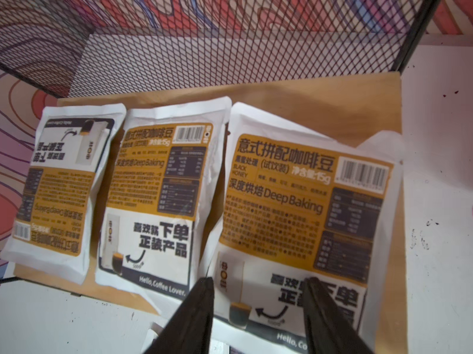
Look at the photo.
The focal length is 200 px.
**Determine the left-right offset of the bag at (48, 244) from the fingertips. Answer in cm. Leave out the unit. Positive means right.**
-15.7

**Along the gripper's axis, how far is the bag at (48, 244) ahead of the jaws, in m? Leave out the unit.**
0.044

